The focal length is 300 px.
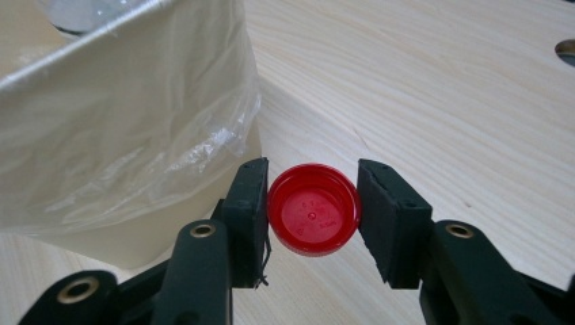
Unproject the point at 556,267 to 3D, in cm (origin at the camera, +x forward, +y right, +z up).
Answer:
(17.8, 16.4, -6.4)

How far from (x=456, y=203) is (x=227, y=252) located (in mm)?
194

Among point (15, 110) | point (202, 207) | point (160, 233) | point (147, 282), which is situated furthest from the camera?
point (202, 207)

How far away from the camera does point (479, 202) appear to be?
0.670 feet

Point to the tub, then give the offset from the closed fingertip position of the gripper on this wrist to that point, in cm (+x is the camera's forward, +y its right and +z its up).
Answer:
(122, 136), offset (0.9, -7.7, 1.7)

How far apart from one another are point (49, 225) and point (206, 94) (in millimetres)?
88

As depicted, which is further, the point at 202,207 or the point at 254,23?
the point at 254,23

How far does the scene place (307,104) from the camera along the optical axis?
10.59 inches

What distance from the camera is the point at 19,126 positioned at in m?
0.093

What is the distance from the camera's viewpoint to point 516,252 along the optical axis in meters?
0.184

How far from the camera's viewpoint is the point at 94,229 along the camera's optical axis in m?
0.141

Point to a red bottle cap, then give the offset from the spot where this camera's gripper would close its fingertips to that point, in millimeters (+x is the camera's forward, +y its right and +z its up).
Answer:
[312, 218], offset (-20, -1, -11)

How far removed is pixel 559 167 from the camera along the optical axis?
215mm

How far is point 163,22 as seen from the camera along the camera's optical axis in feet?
0.357

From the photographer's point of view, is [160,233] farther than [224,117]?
Yes

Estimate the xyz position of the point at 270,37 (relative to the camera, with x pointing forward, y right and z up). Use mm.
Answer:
(332, -19, 141)

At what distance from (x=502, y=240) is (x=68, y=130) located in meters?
0.241

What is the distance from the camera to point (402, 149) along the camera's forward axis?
0.234 metres

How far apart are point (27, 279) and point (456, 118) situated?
13.46 inches
